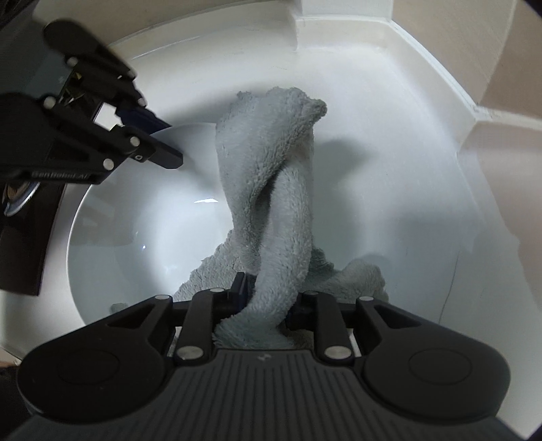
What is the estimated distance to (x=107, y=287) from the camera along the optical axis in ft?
0.54

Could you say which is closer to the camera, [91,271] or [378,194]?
[91,271]

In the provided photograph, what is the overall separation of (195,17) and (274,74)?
0.26 m

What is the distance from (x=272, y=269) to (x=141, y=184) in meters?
0.15

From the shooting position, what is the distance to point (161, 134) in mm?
173

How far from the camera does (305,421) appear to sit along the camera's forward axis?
3.5 centimetres

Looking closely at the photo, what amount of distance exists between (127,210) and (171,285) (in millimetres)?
76

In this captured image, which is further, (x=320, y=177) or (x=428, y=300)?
(x=320, y=177)

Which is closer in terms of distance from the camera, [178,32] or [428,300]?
[428,300]

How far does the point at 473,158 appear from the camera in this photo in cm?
19.6

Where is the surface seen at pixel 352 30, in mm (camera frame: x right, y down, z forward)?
(134, -287, 283)

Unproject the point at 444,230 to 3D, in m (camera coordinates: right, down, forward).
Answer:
(0.156, 0.008, 0.177)

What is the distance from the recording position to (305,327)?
92 millimetres

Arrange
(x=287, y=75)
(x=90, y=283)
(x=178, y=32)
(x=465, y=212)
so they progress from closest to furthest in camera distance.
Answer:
(x=90, y=283)
(x=465, y=212)
(x=287, y=75)
(x=178, y=32)

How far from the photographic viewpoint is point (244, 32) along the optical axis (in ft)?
1.25

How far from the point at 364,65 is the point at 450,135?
0.534 feet

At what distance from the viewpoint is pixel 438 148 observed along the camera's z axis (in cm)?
21.3

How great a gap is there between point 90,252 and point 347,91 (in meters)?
0.32

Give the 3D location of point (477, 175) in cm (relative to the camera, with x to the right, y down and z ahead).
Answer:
(22.4, -4.8, 19.2)

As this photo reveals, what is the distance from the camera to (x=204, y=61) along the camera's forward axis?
0.34 metres

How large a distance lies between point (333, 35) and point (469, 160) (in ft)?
0.86

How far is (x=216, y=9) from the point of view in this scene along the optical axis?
35.3 centimetres

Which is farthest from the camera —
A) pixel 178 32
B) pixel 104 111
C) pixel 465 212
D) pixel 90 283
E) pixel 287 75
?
pixel 178 32
